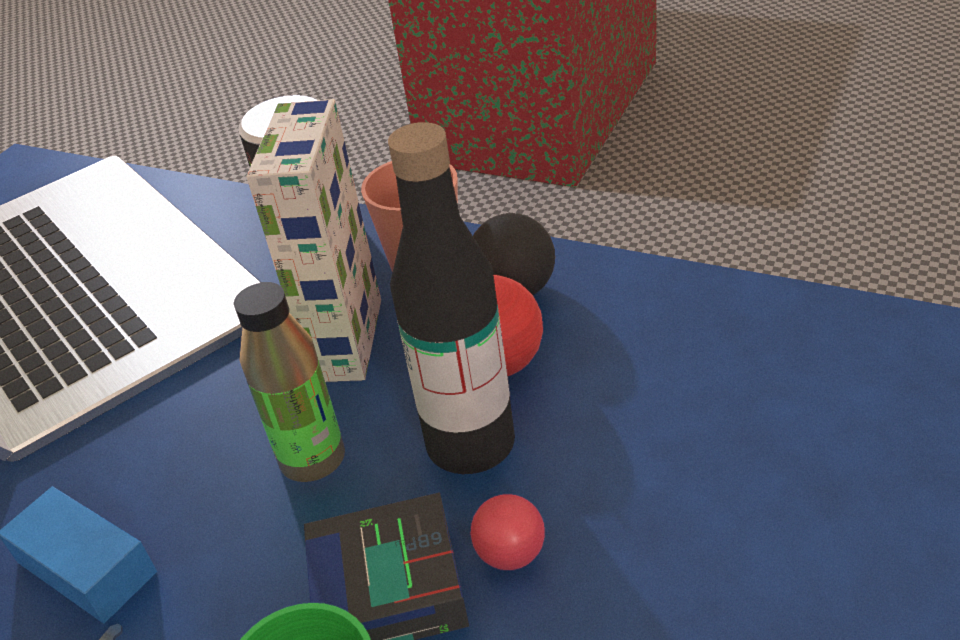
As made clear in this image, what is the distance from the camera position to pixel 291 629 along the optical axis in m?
0.481

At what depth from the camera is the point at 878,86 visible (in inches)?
88.85

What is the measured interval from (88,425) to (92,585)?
0.175 meters

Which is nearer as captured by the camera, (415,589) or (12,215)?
(415,589)

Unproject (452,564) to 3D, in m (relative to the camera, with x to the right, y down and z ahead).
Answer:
(-0.015, 0.136, 0.550)

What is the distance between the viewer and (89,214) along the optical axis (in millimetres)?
905

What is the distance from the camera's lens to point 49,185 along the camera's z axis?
3.126 feet

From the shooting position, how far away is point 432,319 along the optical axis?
0.551 m

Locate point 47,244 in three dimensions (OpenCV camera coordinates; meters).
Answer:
(-0.382, -0.067, 0.875)

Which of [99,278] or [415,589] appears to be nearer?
[415,589]

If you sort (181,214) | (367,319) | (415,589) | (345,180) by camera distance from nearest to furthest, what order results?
(415,589) < (345,180) < (367,319) < (181,214)

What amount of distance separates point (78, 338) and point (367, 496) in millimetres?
292

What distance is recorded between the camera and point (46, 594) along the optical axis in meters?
0.603

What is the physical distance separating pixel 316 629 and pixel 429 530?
10.4cm

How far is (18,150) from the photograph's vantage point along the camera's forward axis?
1.040 metres

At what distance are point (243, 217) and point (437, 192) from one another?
1.393ft

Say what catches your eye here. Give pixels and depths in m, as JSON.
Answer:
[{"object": "bottle", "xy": [447, 312], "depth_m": 0.548}]

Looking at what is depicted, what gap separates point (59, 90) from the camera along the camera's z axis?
107.52 inches
